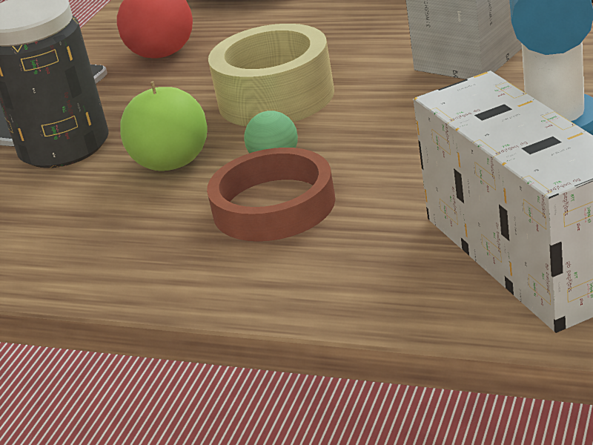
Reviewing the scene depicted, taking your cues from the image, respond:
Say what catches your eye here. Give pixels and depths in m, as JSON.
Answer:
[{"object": "box", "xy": [512, 191], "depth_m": 0.718}]

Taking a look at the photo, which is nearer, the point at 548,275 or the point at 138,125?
the point at 548,275

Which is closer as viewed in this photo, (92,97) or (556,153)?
(556,153)

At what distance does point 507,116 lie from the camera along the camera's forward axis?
76.4 cm

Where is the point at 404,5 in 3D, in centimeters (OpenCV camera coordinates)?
(10.7, -21.5, 118.8)

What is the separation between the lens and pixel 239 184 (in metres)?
0.930

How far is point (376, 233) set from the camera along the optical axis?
0.855 meters

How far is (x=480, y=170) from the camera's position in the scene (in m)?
0.748

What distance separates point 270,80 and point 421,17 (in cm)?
14.5

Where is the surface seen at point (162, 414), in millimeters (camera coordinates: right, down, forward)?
(-209, 300, 1866)

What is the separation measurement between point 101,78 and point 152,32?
0.069 meters

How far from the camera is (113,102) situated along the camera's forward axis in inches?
43.62

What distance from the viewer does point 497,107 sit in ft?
2.549

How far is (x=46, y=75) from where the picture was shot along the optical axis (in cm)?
96.8

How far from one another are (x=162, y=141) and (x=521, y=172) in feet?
1.107

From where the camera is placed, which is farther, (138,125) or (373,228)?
(138,125)

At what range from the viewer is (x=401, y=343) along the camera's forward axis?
74.8cm

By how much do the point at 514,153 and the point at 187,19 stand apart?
513 millimetres
